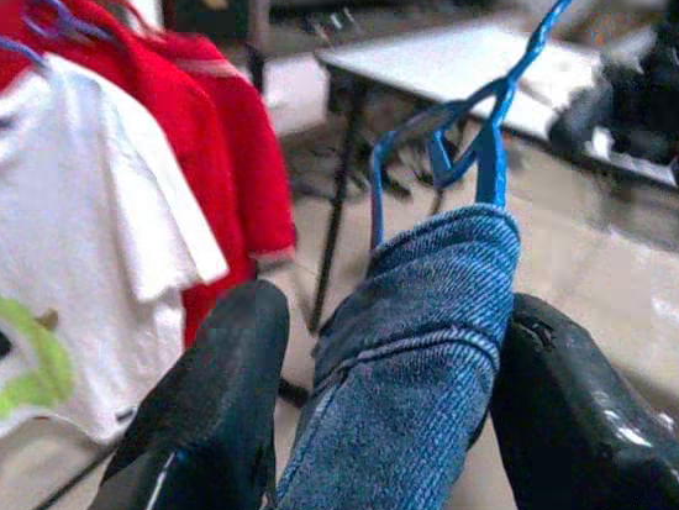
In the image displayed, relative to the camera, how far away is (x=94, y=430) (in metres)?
0.749

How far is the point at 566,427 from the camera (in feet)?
0.217

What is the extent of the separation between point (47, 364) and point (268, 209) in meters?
0.372

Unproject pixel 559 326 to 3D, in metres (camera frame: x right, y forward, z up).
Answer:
(0.035, 0.079, -0.011)

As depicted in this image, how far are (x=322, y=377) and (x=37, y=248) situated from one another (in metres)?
0.591

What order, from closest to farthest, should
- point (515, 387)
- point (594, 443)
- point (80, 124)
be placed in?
point (594, 443) < point (515, 387) < point (80, 124)

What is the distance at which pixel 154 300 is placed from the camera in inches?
25.47

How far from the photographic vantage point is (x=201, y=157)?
592mm

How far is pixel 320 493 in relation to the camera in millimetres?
72

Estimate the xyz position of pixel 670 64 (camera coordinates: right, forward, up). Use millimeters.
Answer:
(172, 261, 99)

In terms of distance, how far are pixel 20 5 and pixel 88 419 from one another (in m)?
0.555

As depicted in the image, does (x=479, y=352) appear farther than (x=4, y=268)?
No

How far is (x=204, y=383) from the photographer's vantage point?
0.226 ft

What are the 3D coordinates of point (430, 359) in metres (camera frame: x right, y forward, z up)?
(0.014, 0.078, -0.017)

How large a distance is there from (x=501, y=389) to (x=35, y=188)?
0.567m

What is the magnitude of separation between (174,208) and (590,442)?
0.538 m

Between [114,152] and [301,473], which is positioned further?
[114,152]

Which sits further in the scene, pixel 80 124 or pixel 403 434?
pixel 80 124

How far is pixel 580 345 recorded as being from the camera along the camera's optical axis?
7.4 cm

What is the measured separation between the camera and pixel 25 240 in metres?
0.560

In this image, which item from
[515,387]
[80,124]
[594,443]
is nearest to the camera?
[594,443]

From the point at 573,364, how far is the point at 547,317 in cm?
1.2

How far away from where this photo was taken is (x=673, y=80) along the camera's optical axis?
0.260 meters
